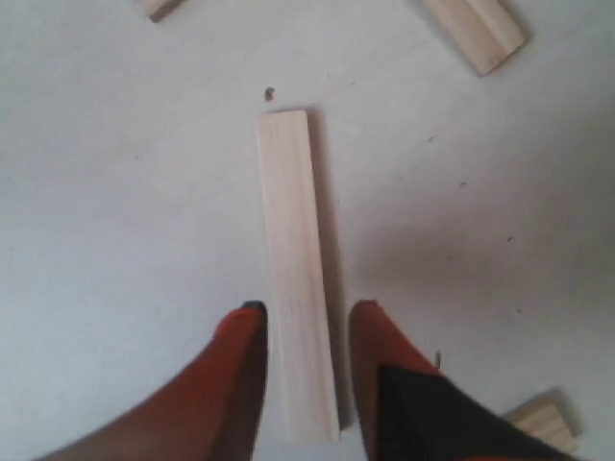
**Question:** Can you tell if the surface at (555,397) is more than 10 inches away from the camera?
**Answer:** no

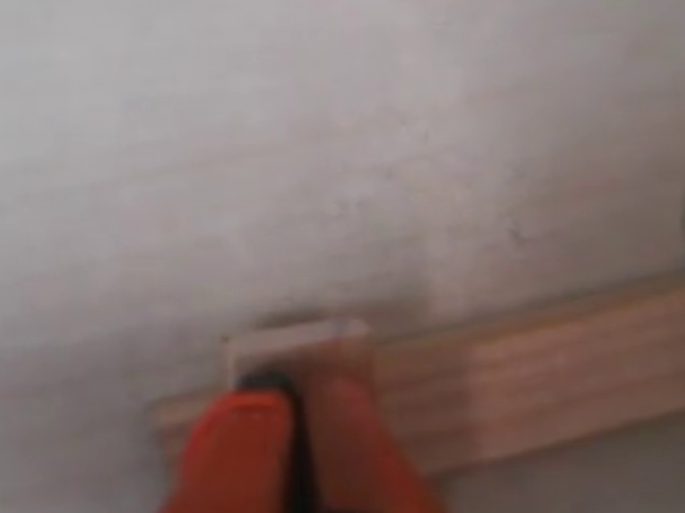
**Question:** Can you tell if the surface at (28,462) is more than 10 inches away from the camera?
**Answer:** no

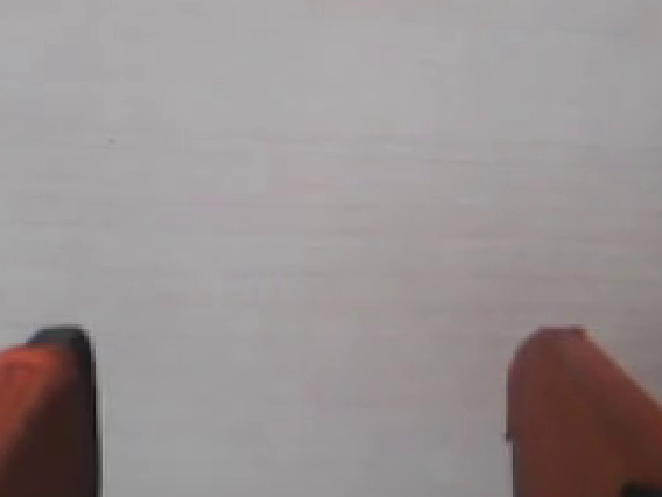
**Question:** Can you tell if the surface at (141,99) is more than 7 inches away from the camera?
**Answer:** yes

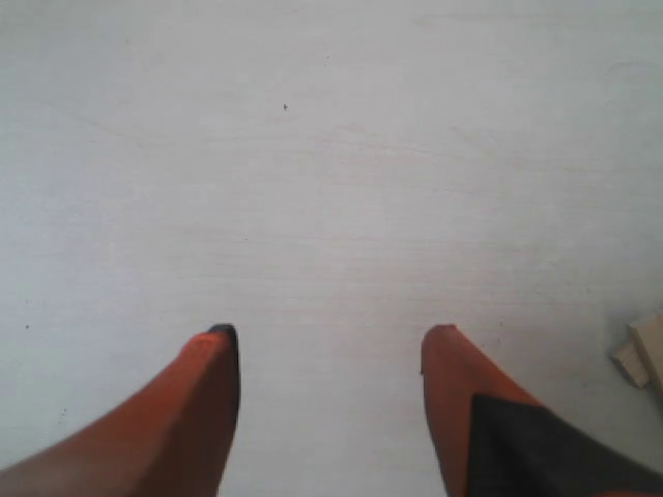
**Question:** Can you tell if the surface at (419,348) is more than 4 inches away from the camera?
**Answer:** yes

